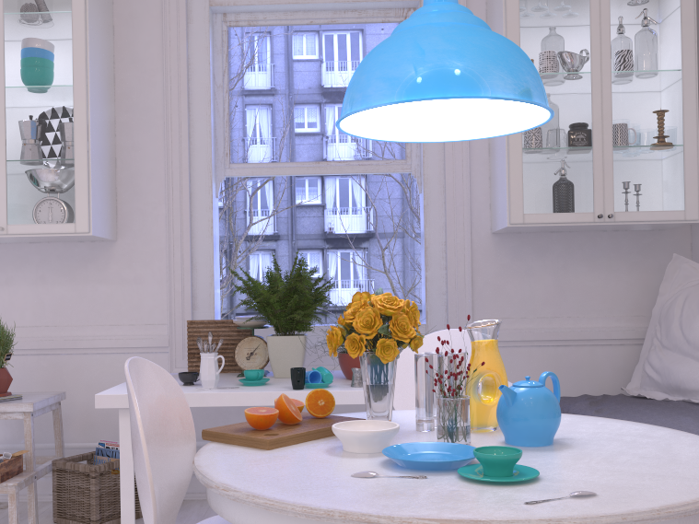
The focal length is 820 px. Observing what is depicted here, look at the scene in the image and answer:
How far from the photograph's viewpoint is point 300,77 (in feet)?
13.4

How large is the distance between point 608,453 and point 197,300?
2.60m

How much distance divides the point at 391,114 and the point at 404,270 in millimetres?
4890

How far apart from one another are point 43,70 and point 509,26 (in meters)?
2.02

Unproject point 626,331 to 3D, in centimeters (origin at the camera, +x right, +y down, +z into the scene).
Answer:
(131, 33, 389)

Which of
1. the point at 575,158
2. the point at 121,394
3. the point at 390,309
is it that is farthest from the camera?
the point at 575,158

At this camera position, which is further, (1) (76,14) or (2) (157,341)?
(2) (157,341)

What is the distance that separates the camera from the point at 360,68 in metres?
2.08

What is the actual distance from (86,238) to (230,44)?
1219 millimetres

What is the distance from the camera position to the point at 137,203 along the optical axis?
3.92 meters

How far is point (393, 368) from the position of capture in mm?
1996

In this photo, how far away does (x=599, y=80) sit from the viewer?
140 inches

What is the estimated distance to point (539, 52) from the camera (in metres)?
3.56

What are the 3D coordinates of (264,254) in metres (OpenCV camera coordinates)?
(-0.76, -0.06, 7.26)

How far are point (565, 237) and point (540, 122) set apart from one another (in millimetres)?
1791

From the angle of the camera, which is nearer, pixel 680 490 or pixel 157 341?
pixel 680 490

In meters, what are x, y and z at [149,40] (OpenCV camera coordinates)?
(-0.97, -1.07, 3.95)

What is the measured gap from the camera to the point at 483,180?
3930 mm

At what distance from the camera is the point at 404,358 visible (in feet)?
8.93

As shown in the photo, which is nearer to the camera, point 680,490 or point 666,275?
point 680,490

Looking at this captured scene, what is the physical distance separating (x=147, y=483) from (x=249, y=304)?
1878 mm

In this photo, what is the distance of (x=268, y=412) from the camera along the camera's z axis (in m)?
1.88

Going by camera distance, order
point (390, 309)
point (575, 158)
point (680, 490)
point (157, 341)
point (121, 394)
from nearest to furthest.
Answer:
point (680, 490) → point (390, 309) → point (121, 394) → point (575, 158) → point (157, 341)
